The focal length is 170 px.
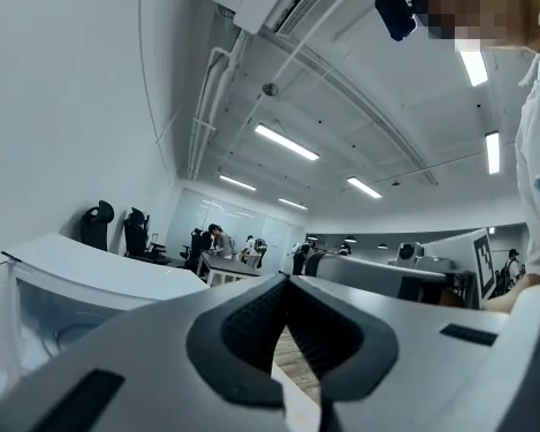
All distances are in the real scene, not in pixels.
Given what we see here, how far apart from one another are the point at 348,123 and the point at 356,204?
2.820m

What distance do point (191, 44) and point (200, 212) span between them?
13.661 feet

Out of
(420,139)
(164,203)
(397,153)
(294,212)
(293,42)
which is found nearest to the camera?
(293,42)

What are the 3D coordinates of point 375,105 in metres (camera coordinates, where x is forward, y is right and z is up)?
(2.032, 1.601, 1.663)

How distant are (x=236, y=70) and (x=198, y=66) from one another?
2.341 ft

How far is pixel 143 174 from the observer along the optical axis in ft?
7.050

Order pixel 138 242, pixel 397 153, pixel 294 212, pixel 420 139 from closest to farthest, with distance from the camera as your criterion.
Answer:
pixel 138 242 → pixel 420 139 → pixel 397 153 → pixel 294 212

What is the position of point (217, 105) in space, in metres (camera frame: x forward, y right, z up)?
(2.095, -0.768, 1.514)

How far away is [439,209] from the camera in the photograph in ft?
10.405

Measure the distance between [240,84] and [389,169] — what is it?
389.6 centimetres

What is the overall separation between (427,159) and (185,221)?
6.228 m

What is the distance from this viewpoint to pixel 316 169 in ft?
15.083

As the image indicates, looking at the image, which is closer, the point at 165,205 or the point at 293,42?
the point at 293,42

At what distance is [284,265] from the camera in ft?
17.136

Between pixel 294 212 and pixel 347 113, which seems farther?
pixel 294 212

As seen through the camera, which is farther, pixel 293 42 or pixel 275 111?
pixel 275 111

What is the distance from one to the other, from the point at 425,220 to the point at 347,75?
3905 millimetres

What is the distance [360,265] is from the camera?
0.107 m

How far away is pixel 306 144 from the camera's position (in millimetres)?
3701

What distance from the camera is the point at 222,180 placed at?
5.189 meters

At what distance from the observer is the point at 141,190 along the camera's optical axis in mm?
2301

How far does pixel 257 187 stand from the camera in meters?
5.399

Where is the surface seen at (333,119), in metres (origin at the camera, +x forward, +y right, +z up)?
(2.785, 1.164, 1.791)
